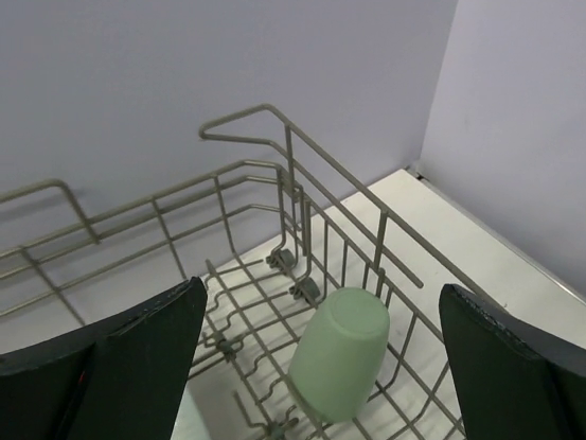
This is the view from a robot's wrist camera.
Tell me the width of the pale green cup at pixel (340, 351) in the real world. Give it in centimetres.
~6.5 cm.
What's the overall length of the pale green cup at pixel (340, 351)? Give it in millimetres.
~115 mm.
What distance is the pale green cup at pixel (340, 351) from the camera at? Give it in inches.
~12.1 in.
